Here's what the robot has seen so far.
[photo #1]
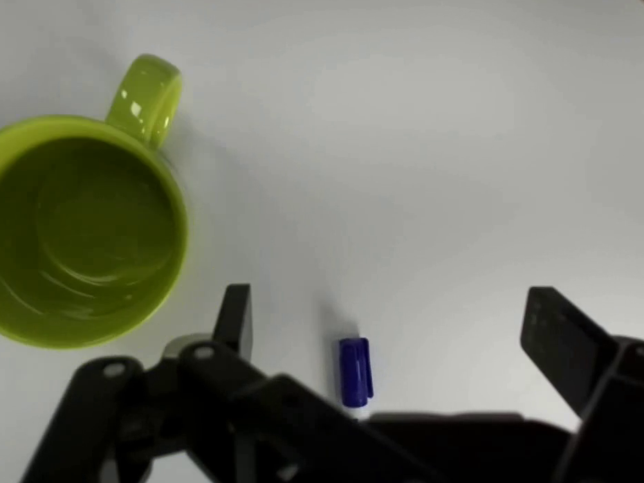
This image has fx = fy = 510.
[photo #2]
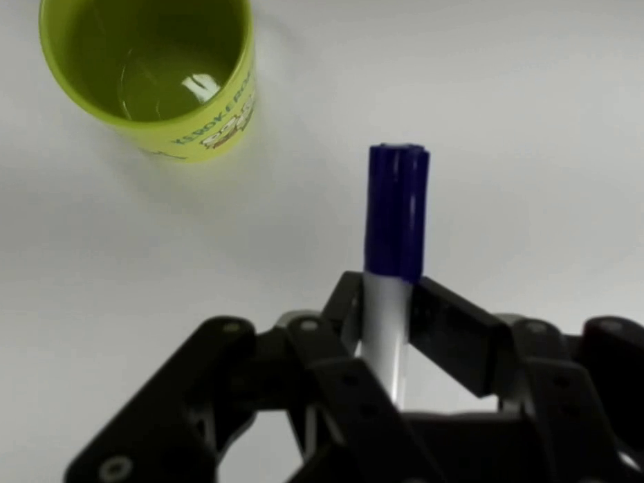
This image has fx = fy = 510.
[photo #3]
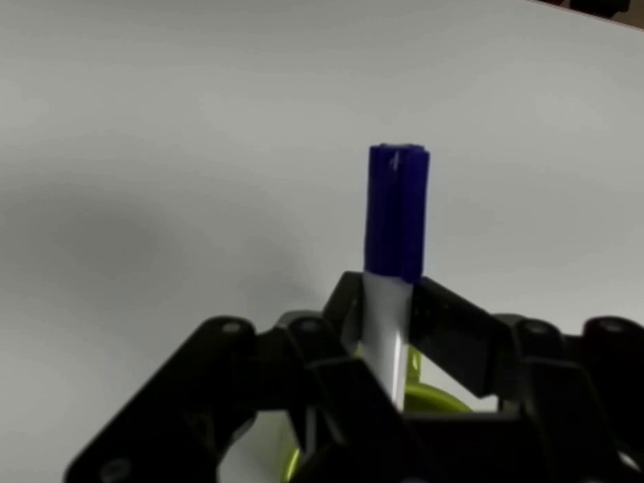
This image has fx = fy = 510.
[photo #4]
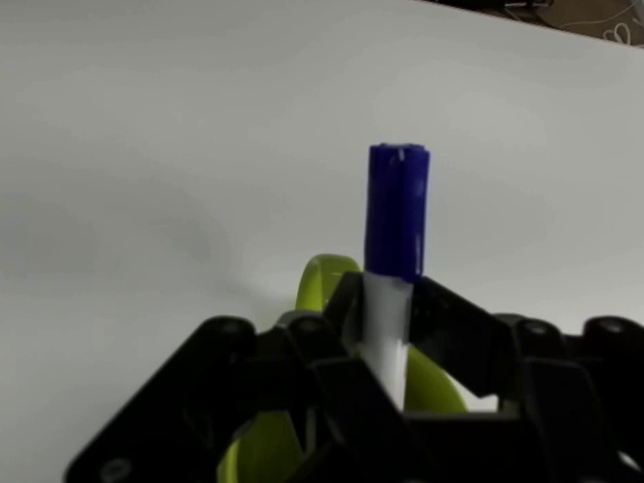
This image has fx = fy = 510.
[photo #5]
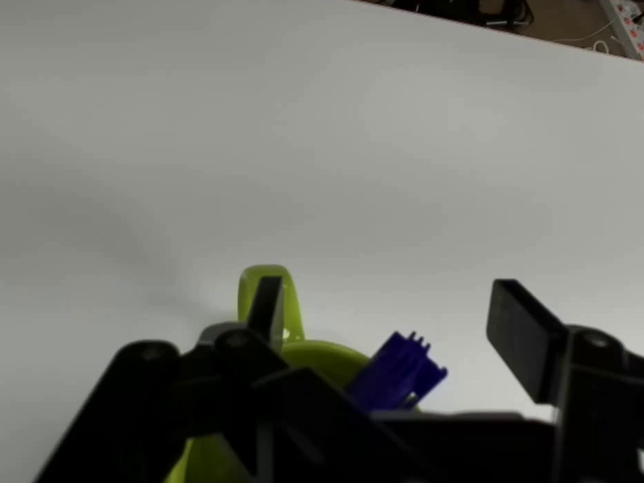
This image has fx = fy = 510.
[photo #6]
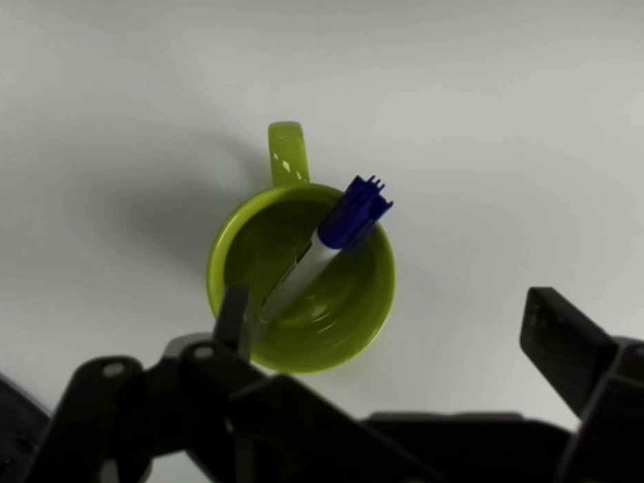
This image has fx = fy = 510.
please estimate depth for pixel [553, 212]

33.2 cm

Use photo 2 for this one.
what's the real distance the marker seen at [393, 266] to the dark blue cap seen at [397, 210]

1.7 cm

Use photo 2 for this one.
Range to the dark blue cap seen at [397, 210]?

15.4 cm

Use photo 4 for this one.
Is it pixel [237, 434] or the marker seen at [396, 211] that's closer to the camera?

pixel [237, 434]

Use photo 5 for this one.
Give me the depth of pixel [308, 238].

27.5 cm

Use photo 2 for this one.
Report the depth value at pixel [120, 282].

29.3 cm

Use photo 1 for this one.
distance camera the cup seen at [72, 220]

25.7 cm

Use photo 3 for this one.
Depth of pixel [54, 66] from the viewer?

28.9 cm

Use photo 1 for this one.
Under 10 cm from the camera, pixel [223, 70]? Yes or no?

no

